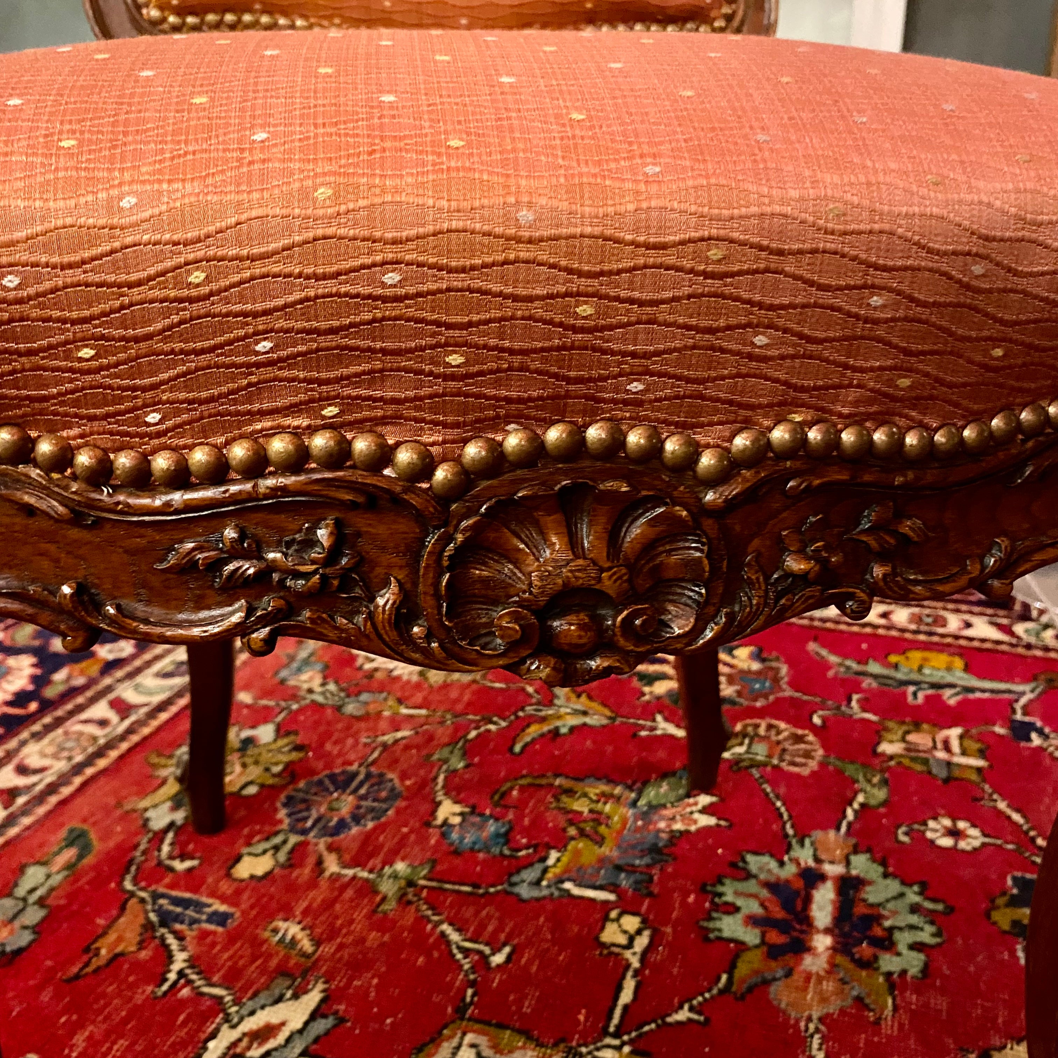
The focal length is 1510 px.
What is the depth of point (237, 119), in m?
0.597
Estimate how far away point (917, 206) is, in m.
0.599
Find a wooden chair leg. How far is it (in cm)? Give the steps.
Pixel: (209, 732)
Edges: (206, 832), (211, 643)
Apparent size = √((211 - 206)² + (832 - 643)²) = 189 px
Physical size ≈ 13.5 cm
Distance = focal length × physical size / apparent size = 1510 × 13.5 / 189 = 107.9 cm
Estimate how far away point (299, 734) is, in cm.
127.6
